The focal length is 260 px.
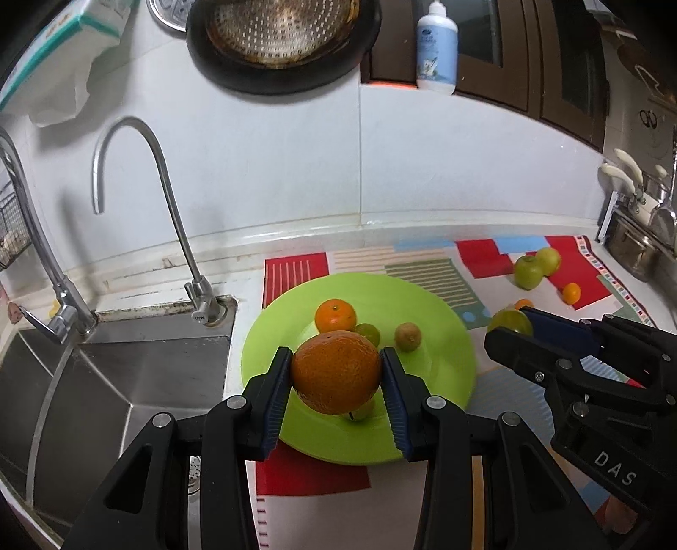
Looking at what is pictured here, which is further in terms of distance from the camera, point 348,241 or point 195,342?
point 348,241

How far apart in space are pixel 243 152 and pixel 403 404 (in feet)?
1.072

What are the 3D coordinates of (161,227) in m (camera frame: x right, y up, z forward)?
(-0.264, 0.091, 0.323)

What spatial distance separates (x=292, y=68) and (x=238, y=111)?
88 millimetres

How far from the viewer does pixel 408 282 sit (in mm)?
301

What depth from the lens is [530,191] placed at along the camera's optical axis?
369 millimetres

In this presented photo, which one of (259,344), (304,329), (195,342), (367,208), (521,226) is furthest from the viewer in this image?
(521,226)

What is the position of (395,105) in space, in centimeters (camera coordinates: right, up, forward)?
(7.7, 23.5, 27.0)

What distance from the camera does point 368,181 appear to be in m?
0.336

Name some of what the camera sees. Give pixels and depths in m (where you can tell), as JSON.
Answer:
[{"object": "small brownish-green fruit", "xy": [408, 336], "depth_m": 0.232}, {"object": "bottle", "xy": [437, 47]}, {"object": "pan", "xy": [279, 38]}, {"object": "green plate", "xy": [440, 313], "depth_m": 0.263}, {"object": "steel sink", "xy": [127, 380], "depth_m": 0.240}, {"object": "small tangerine", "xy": [335, 314], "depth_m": 0.244}]

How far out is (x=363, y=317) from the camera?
0.281 metres

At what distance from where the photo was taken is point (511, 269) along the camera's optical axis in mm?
349

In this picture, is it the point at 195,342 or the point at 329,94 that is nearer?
the point at 329,94

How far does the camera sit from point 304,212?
35.3 cm

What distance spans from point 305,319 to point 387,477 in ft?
0.581

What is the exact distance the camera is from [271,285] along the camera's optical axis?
0.325 metres

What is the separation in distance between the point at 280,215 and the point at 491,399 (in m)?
0.341

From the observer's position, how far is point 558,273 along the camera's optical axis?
13.17 inches
